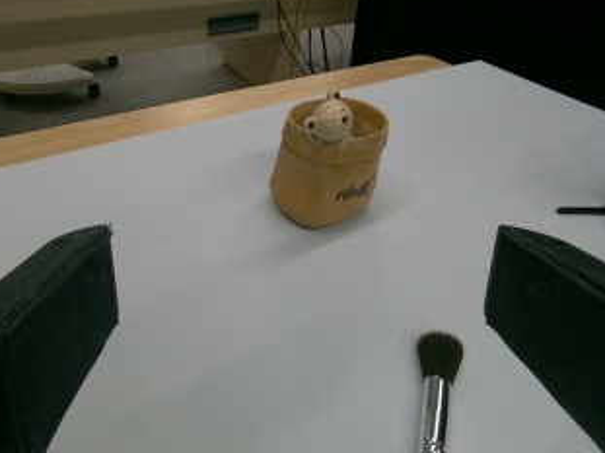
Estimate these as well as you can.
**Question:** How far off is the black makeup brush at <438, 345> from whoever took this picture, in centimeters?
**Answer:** ~24.0 centimeters

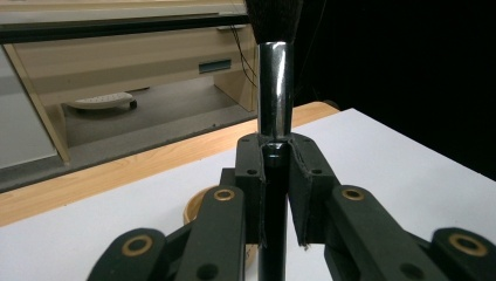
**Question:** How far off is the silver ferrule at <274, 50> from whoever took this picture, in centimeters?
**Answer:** ~7.9 centimeters

